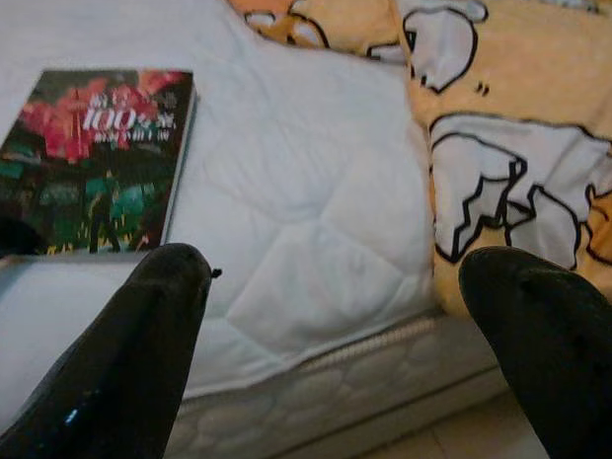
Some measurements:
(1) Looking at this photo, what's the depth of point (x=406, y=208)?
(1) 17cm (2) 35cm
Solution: (2)
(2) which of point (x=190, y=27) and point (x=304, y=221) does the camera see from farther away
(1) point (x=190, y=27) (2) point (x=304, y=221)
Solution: (1)
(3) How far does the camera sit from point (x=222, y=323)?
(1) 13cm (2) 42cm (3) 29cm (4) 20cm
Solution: (3)
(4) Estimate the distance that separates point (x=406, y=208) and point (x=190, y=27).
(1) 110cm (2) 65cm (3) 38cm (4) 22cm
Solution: (3)
